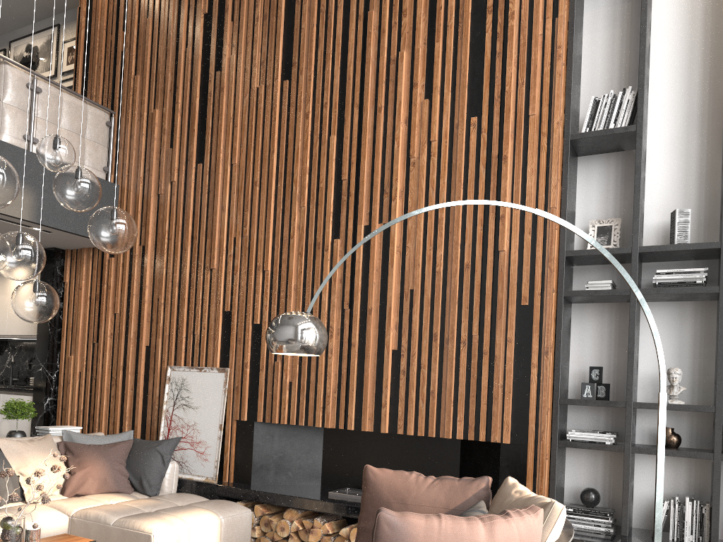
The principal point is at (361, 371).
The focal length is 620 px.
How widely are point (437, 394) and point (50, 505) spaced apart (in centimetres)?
293

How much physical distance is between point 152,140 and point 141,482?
3280 millimetres

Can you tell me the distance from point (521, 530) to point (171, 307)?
4291 mm

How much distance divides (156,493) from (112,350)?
185cm

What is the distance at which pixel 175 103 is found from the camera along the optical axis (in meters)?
5.91

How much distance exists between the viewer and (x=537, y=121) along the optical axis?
14.0 ft

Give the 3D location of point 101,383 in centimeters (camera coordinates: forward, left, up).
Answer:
(622, 262, -12)

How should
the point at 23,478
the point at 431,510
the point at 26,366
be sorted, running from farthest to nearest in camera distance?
the point at 26,366 > the point at 23,478 > the point at 431,510

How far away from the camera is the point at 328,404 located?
4920 millimetres

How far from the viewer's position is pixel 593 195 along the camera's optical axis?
453 cm

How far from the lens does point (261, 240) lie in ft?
17.4

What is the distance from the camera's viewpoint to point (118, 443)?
5218 mm

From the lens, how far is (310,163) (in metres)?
5.14

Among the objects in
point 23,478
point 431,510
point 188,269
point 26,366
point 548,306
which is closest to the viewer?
point 431,510

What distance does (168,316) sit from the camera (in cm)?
580

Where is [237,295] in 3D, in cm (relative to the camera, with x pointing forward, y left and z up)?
(543, 109, 67)

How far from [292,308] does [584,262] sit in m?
2.31

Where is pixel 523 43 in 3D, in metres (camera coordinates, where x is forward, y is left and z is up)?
(4.31, -1.13, 2.29)

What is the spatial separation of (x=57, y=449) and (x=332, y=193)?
3.04 metres

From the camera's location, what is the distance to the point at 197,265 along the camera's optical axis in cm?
568

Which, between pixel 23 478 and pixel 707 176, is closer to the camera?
pixel 707 176

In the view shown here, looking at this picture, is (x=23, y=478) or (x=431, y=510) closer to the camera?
(x=431, y=510)

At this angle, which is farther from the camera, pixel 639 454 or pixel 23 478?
pixel 23 478
